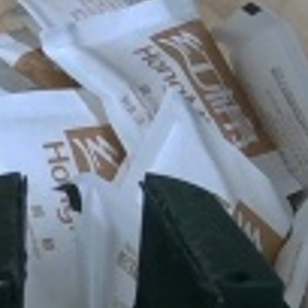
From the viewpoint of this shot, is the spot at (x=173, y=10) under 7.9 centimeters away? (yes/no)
No

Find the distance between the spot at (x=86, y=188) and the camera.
14.5 centimeters

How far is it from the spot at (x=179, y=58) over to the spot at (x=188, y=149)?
3.5 centimeters

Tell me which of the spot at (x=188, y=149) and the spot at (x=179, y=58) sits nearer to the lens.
The spot at (x=188, y=149)

